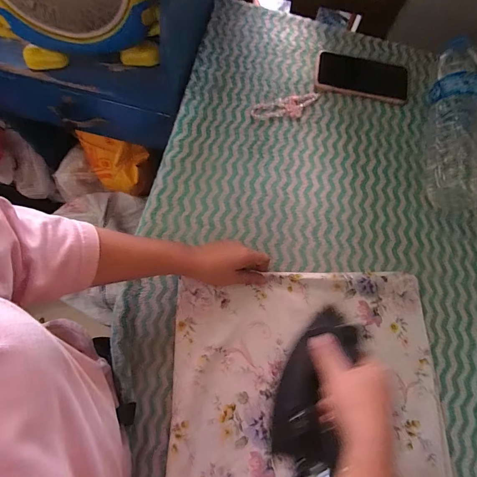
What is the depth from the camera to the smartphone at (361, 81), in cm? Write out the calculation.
Opposite edges: (315, 69), (408, 86)
Real size parallel to the image plane ~ 16.9 cm
Size in the image = sqrt((408 - 315)**2 + (86 - 69)**2) = 95 px
Focal length ~ 320 px
Depth = focal length * real size / size in the image = 320 * 16.9 / 95 = 56.9 cm
